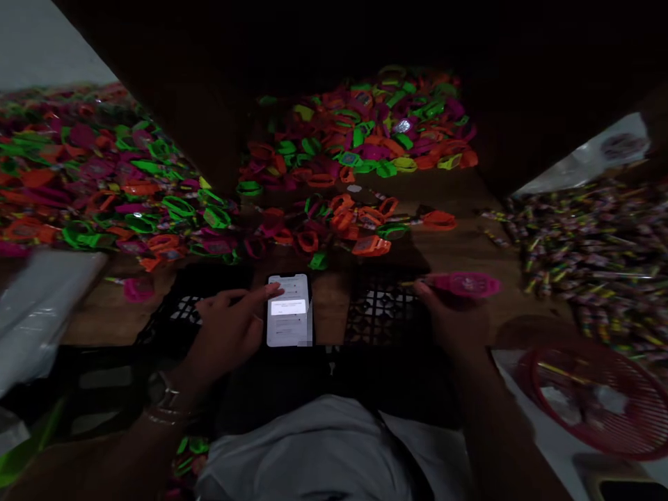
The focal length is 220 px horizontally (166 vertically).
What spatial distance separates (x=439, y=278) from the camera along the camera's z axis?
268mm

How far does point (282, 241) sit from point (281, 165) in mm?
236

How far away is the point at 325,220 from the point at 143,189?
0.35 metres

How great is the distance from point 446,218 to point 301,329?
360 millimetres

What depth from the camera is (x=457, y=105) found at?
1.675 feet

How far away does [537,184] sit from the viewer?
16.99 inches

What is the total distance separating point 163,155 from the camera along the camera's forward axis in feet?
1.28

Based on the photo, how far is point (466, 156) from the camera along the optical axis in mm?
516

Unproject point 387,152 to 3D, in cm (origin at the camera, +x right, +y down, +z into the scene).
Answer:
(11.3, -28.2, 49.1)

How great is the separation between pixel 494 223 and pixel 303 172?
1.322ft

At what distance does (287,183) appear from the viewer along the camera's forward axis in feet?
1.55

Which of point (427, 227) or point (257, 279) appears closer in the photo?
point (257, 279)

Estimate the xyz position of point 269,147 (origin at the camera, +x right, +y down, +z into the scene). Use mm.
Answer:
(-139, -290, 457)

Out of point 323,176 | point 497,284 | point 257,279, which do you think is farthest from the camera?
point 323,176

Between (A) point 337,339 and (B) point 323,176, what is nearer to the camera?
(A) point 337,339

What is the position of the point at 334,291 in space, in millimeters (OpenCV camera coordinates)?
(-1, 91, 365)

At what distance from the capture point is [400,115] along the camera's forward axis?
0.50 meters

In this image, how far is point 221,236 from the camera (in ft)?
1.24

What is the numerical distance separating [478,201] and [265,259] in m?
0.46

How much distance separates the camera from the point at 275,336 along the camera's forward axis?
1.031 feet

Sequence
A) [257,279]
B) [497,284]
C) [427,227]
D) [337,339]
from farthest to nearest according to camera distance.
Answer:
[427,227] → [257,279] → [337,339] → [497,284]

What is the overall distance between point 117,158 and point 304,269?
47.5cm

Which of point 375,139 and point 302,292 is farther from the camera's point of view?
point 375,139
